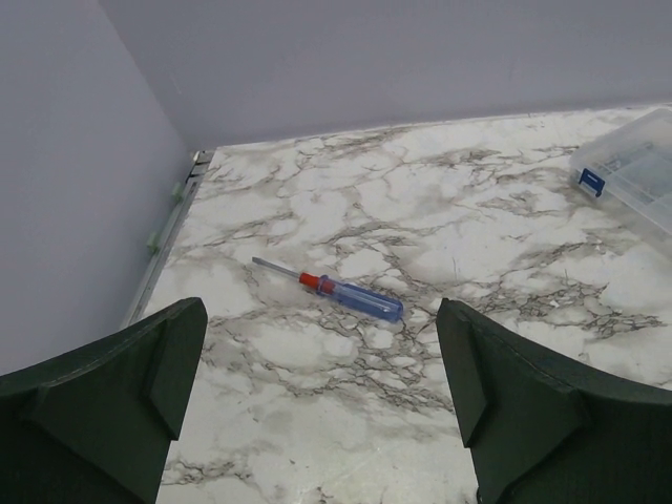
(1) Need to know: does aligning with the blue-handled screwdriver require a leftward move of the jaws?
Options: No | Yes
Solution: No
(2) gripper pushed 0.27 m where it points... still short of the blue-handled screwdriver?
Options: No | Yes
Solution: No
